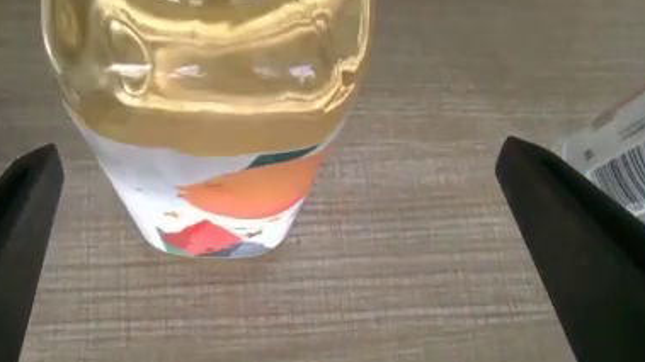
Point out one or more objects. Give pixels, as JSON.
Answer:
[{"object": "yellow tea bottle", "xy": [211, 38]}]

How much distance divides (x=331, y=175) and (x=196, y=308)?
7.6cm

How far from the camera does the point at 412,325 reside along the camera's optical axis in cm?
21.6

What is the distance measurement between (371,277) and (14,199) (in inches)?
5.93

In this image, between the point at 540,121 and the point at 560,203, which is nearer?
the point at 560,203

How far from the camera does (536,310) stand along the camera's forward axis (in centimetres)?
22.8

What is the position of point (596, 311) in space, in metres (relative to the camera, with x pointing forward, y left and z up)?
(0.095, -0.043, -0.021)

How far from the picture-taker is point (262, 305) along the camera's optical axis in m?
0.21

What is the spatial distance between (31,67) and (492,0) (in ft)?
0.70

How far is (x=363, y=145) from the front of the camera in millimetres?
238

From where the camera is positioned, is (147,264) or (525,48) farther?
(525,48)

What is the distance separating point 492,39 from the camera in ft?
0.88

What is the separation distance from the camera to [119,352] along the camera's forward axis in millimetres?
191

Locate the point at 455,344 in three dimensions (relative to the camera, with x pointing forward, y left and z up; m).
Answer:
(0.216, -0.048, -0.061)

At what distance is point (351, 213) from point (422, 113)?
0.188ft

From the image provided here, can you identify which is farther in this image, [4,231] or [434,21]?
[434,21]

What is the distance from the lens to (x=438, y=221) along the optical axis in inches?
9.16

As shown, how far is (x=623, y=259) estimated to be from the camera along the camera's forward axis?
9.1 cm
